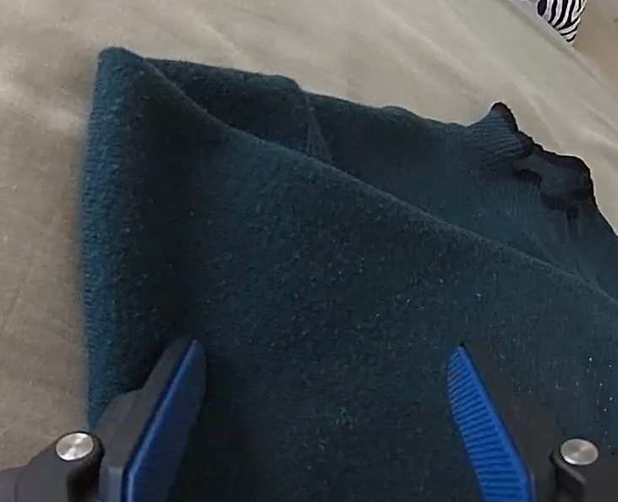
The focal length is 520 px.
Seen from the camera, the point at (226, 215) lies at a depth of 13.5 centimeters.
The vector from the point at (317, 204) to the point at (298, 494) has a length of 8.2 centimeters.
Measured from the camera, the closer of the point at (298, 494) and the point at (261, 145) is the point at (298, 494).
